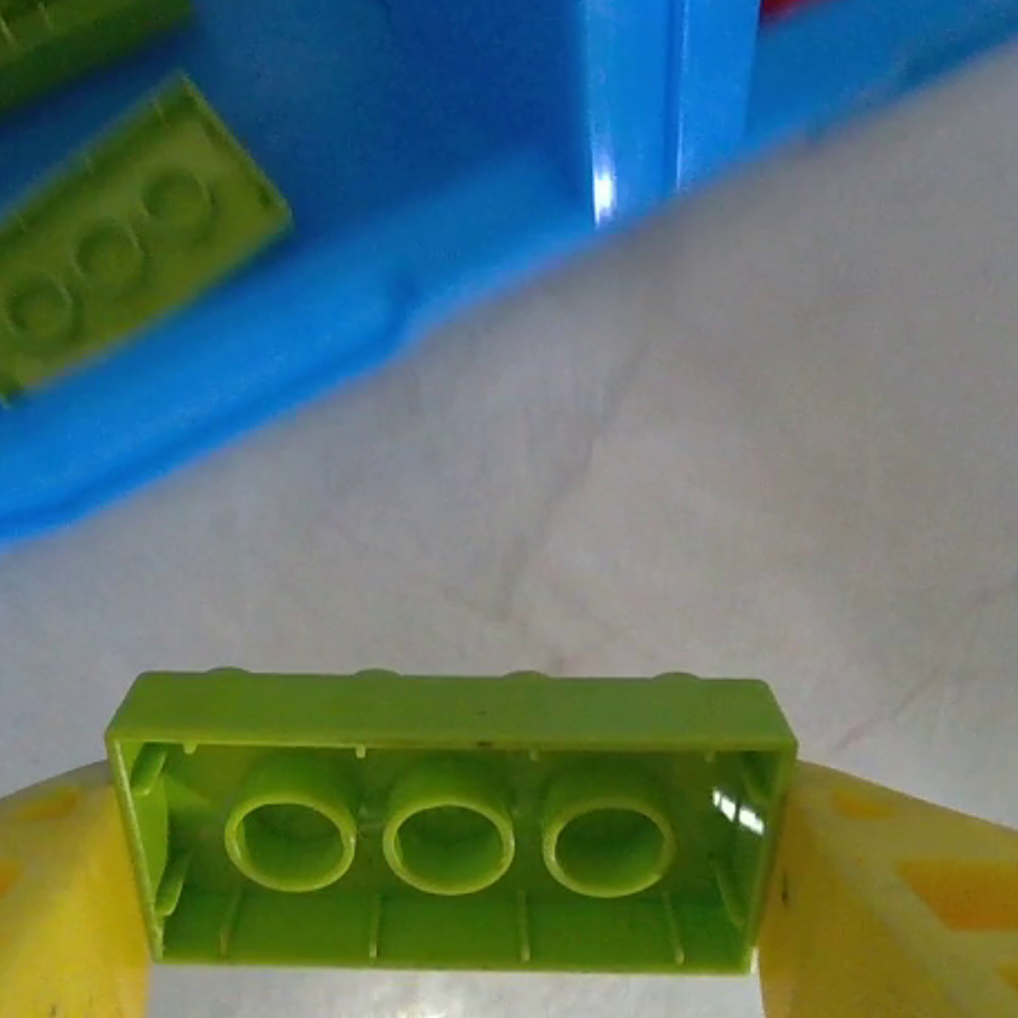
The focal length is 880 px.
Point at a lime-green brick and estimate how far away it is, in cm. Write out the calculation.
Position in the image: (370, 818)
Edges: (126, 816), (779, 825)
Apparent span = √((779 − 126)² + (825 − 816)²) = 653 px
Physical span ≈ 6.3 cm
Distance from the camera = focal length × physical span ÷ apparent span = 880 × 6.3 ÷ 653 = 8.5 cm
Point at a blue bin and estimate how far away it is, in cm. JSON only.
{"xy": [459, 114], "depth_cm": 16.6}
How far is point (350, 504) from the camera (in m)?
0.180
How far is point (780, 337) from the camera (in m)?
0.184
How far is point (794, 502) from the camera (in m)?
0.186
